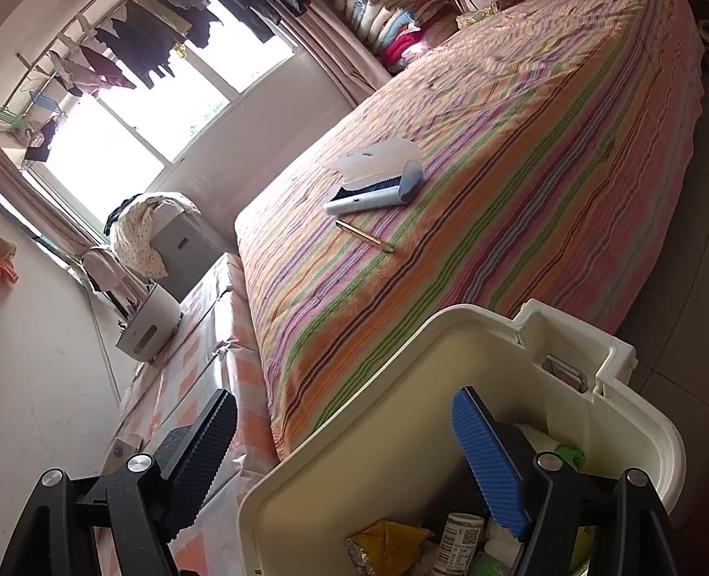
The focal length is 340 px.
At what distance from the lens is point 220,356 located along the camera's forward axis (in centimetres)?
44.1

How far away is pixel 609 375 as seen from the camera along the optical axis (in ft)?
0.35

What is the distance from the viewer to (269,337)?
38.6 centimetres

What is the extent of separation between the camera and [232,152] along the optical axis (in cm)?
240.1

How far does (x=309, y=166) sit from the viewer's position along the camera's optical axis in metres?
0.96

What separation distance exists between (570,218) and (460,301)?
0.615 feet

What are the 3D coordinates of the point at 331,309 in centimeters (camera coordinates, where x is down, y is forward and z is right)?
(2.0, 30.5, -2.1)

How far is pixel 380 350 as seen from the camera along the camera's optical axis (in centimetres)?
28.1

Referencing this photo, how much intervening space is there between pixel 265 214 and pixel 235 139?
1858 mm

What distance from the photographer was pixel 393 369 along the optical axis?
199mm

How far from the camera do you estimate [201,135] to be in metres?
2.28

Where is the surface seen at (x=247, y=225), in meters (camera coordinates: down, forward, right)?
(-0.211, 1.085, -0.356)

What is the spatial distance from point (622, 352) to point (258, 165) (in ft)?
8.98

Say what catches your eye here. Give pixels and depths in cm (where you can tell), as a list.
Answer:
- yellow wrapper [386,547]: 19.5 cm
- white bottle [451,558]

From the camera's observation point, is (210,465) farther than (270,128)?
No

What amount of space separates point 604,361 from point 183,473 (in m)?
0.16

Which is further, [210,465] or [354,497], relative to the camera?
[354,497]

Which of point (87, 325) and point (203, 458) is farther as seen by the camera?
point (87, 325)
